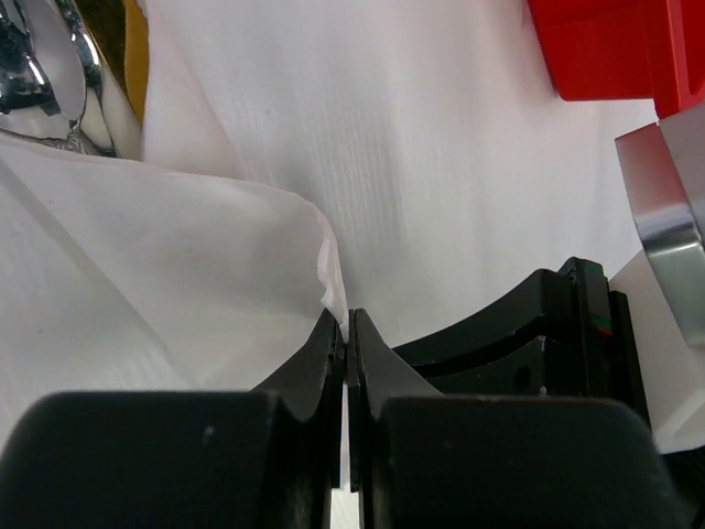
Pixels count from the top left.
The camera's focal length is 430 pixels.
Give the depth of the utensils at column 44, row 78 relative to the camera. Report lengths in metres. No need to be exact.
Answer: 0.13 m or so.
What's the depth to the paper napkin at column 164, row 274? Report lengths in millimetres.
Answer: Maybe 162 mm.
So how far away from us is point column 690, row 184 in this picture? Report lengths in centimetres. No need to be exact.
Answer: Roughly 8 cm from the viewpoint.
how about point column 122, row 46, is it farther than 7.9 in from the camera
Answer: no
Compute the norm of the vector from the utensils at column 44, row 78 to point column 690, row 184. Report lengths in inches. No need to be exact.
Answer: Around 7 in.
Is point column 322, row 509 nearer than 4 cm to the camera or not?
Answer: no
